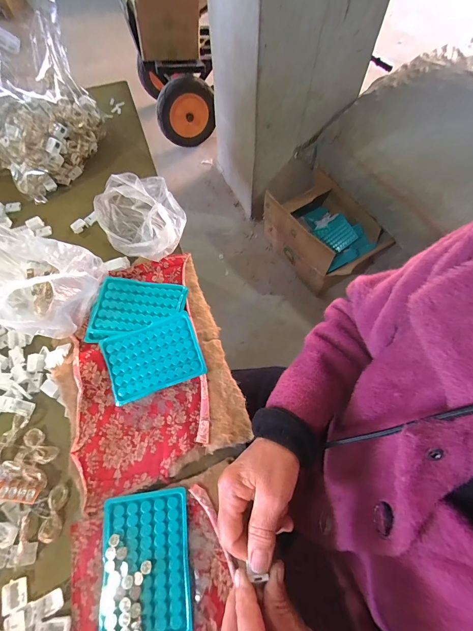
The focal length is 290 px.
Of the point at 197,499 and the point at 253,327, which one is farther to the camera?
the point at 253,327

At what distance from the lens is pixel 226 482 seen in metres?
0.274

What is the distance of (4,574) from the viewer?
319mm

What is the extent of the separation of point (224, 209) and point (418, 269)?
136.1 centimetres

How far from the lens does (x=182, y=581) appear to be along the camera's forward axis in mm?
307

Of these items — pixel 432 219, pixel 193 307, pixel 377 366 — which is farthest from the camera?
pixel 432 219

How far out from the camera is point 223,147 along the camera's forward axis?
1412 millimetres

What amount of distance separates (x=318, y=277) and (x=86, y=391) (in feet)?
3.131

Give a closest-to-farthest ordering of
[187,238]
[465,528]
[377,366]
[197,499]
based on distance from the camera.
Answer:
1. [465,528]
2. [377,366]
3. [197,499]
4. [187,238]

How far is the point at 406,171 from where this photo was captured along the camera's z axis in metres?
0.861

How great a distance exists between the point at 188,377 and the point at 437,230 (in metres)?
0.862

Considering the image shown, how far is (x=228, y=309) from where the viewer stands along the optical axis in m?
1.236

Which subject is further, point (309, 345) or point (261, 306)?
point (261, 306)

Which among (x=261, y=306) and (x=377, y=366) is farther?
(x=261, y=306)

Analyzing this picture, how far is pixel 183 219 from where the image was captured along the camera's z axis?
486 millimetres

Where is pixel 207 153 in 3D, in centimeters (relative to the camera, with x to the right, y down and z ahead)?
(-17.0, -95.4, 169.9)

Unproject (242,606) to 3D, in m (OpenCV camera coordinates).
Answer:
(0.005, 0.231, 0.229)

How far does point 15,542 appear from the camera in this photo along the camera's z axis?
0.325 metres

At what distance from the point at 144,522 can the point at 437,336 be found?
35.9 centimetres

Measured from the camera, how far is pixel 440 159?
0.818m

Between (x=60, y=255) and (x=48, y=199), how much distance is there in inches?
10.80

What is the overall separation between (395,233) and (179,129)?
1.284 metres

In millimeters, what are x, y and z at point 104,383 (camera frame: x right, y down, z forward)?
(-186, 96, 403)
